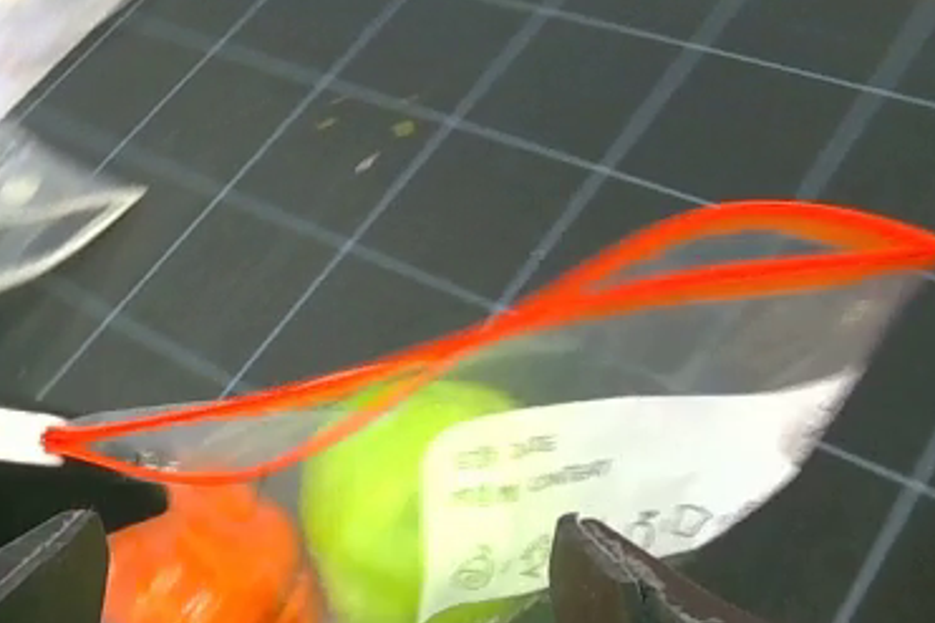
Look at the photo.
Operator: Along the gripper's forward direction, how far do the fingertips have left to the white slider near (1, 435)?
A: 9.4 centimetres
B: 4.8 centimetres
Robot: B: 4.8 centimetres
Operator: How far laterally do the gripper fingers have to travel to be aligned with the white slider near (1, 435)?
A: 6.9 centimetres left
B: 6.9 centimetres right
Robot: A: 6.9 centimetres left
